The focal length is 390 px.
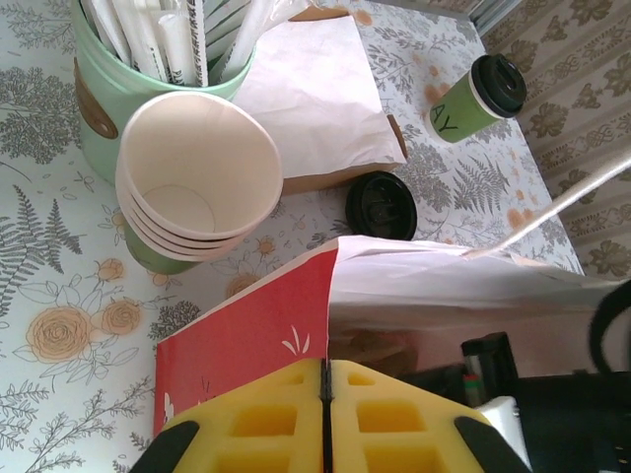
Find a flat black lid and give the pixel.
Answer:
(381, 204)

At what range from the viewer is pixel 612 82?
64.2 cm

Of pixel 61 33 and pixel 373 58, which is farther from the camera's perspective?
pixel 373 58

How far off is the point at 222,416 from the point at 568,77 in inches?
33.50

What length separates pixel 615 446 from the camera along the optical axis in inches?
6.21

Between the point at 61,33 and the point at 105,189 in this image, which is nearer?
the point at 105,189

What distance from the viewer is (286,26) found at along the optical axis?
1.422ft

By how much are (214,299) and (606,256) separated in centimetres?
71.2

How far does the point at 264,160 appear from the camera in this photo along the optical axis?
24.0cm

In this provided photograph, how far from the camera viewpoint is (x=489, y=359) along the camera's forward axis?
194 mm

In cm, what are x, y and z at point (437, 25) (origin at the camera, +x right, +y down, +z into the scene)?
(21.2, -37.9, 68.1)

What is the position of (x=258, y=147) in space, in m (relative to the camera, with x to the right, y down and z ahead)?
(-0.037, -0.056, 0.239)

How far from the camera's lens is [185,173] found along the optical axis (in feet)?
0.932

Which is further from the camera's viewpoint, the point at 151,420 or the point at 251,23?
the point at 151,420

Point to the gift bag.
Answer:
(246, 335)

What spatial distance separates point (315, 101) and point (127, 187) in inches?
10.86

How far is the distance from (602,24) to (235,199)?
730 millimetres

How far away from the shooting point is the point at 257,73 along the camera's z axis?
39.6 centimetres

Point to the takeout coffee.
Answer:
[476,98]

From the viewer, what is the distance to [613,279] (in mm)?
692
